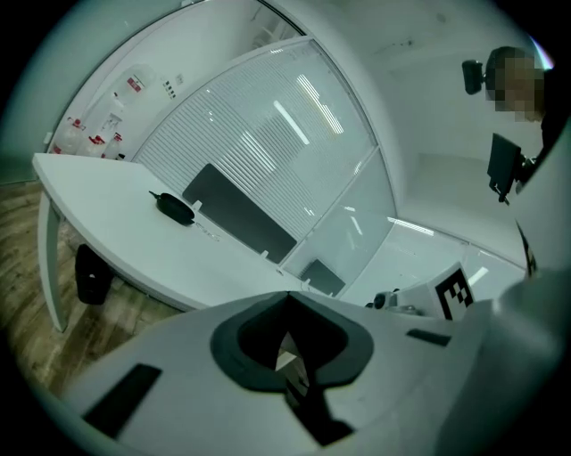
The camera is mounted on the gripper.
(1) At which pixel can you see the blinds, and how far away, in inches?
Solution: (267, 134), 27.8 inches
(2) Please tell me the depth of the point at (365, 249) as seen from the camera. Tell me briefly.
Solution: 63.1 inches.
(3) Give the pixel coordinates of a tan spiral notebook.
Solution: I don't see the tan spiral notebook anywhere in the frame.
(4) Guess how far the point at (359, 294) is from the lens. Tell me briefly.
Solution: Roughly 64.1 inches from the viewpoint.
